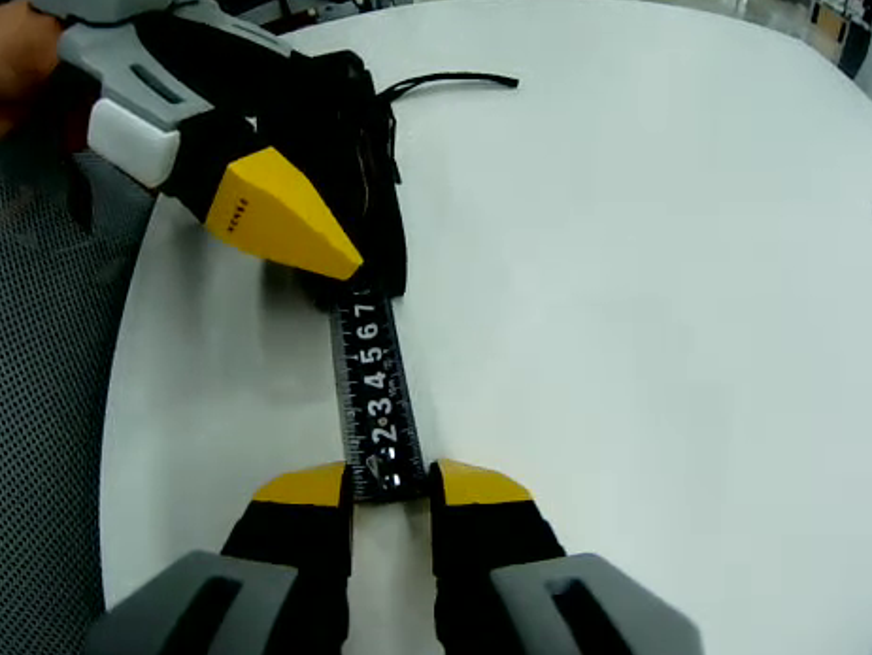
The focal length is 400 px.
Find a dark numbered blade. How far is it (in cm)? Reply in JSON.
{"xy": [376, 374], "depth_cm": 13.6}
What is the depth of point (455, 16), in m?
0.366
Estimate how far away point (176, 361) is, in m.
0.164
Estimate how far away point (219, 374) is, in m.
0.158
